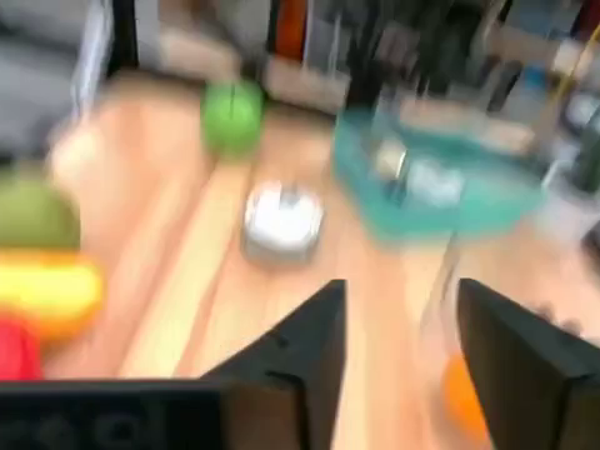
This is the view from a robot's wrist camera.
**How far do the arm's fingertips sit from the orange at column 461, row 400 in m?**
0.243

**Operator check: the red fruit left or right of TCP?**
left

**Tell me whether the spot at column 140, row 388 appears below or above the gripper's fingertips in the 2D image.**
below

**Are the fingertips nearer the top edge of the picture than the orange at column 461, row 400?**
yes

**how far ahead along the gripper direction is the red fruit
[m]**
0.101

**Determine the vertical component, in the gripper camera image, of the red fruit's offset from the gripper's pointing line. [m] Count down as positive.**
+0.100

